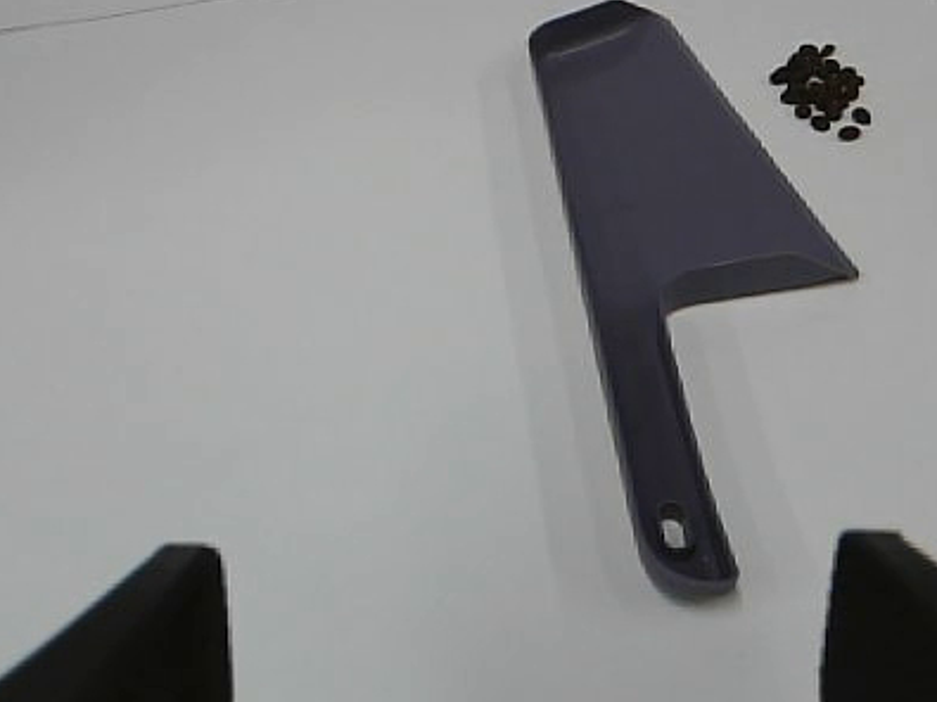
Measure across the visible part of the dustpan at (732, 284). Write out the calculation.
Physical span ≈ 11.5 cm
Edges: (589, 315), (848, 259)
Apparent span = √((848 − 589)² + (315 − 259)²) = 265 px
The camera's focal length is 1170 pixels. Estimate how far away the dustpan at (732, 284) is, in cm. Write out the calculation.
Depth = focal length × physical span / apparent span = 1170 × 11.5 / 265 = 50.8 cm
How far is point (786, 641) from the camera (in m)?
0.391
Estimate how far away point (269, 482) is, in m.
0.451
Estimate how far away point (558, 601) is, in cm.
40.8
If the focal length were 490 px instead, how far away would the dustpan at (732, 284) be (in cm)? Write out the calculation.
Depth = focal length × physical span / apparent span = 490 × 11.5 / 265 = 21.3 cm
